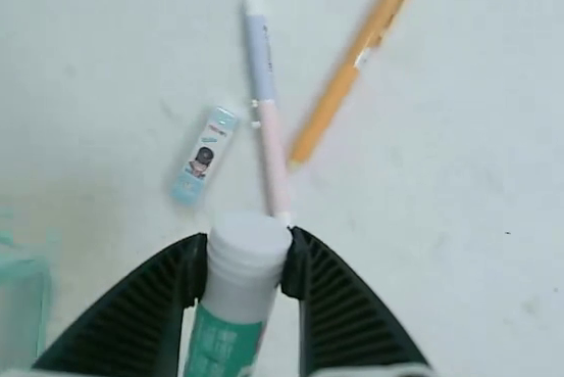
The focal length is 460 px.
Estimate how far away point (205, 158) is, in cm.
26.9
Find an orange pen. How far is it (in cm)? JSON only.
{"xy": [386, 9], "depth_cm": 24.7}
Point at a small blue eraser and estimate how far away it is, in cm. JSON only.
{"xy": [204, 159], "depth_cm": 26.9}
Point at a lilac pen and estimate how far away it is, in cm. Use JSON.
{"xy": [254, 9], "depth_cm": 25.4}
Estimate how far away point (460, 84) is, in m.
0.257
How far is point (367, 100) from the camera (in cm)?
26.1
